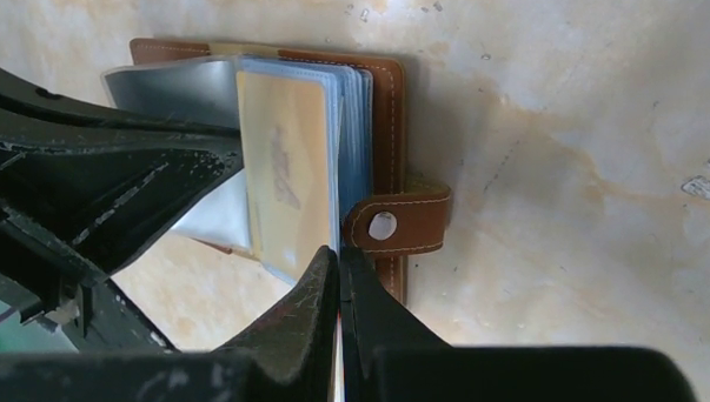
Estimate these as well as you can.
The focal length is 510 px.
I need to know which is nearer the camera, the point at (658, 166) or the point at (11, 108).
point at (658, 166)

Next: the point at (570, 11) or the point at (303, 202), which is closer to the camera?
point at (570, 11)

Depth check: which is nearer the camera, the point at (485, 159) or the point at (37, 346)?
point at (485, 159)

